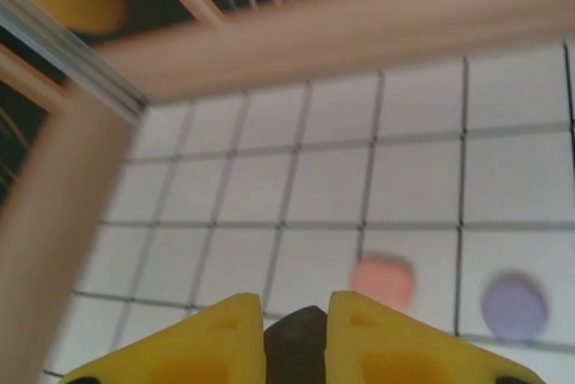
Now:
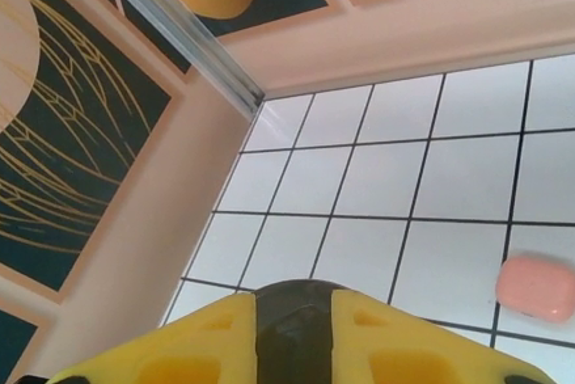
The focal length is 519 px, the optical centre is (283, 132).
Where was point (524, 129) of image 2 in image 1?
[375, 135]
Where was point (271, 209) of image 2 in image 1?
[157, 218]
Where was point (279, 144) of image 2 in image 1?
[163, 152]
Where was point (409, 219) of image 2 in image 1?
[280, 226]
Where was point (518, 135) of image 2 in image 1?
[368, 145]
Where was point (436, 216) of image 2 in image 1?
[303, 222]
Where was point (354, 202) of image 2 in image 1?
[232, 210]
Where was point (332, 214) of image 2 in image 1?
[213, 223]
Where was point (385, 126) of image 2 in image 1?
[260, 132]
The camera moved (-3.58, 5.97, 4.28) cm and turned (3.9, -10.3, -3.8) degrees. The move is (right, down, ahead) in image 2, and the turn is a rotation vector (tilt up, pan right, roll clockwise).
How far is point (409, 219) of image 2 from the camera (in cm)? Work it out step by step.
Same point in image 1: (280, 226)
Lens distortion: small
Without the rotation = (280, 226) rotated by (-3.9, 10.3, 3.8) degrees = (367, 267)
Disparity in y = 267 - 219 = 48 px
Pixels from centre = 267 - 132 = 135 px
Depth = (focal length · move down - pixels from centre · move ahead) / disparity = (519 · 5.97 - 135 · 4.28) / 48 = (3098.43 - 577.8) / 48 = 2520.63 / 48 = 52.5 cm
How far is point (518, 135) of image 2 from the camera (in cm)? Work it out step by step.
Same point in image 1: (368, 145)
Lens distortion: small
Without the rotation = (368, 145) rotated by (-3.9, 10.3, 3.8) degrees = (466, 191)
Disparity in y = 191 - 135 = 56 px
Pixels from centre = 191 - 132 = 59 px
Depth = (focal length · move down - pixels from centre · move ahead) / disparity = (519 · 5.97 - 59 · 4.28) / 56 = (3098.43 - 252.52) / 56 = 2845.91 / 56 = 50.8 cm
